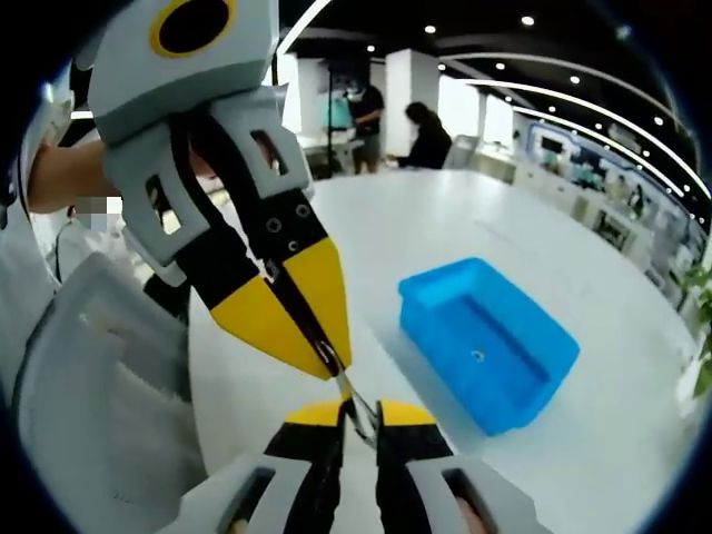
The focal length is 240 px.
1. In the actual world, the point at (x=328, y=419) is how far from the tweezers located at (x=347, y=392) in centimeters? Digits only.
1.8
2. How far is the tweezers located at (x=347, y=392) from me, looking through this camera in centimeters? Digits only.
9.6
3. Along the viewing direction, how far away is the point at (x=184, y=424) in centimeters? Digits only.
15.1
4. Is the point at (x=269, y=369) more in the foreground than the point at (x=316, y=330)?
Nope
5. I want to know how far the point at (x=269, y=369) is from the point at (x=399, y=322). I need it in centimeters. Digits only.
14.4
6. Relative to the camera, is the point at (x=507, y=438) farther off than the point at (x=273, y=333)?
Yep
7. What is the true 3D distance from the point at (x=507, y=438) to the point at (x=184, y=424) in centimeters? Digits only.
30.0
